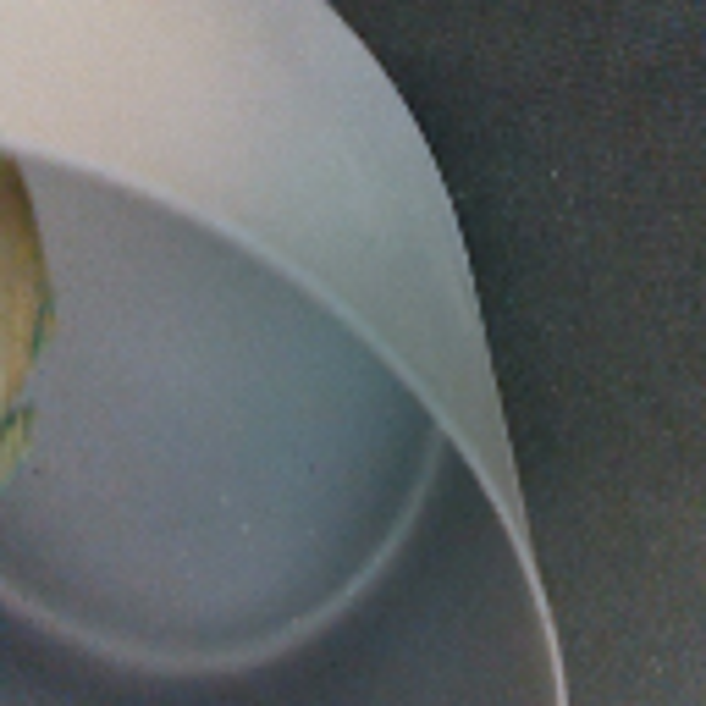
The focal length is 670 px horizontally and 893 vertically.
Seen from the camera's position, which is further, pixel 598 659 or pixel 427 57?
pixel 598 659

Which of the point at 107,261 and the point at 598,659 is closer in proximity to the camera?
the point at 107,261

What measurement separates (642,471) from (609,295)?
0.033 meters

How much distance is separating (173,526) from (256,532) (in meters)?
0.017

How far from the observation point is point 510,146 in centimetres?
11.1

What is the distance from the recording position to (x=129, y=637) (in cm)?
14.7

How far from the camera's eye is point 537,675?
0.084 metres

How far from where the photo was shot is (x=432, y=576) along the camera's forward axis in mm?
124

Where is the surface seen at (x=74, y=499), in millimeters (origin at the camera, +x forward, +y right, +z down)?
(135, -55, 21)

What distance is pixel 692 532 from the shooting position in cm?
14.5

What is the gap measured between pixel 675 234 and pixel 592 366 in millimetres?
23

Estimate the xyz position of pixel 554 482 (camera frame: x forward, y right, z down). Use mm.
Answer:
(140, 42, 19)

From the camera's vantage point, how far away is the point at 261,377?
0.125 meters

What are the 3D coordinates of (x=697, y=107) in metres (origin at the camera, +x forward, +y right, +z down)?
(0.110, 0.056, -0.030)

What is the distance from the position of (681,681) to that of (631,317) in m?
0.080

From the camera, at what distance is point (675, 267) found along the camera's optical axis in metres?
0.121

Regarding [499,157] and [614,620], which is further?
[614,620]

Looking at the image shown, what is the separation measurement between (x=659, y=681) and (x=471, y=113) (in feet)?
0.385

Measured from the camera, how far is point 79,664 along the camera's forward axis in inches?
5.63

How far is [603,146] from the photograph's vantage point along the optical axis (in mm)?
112

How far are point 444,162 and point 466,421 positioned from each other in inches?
2.32
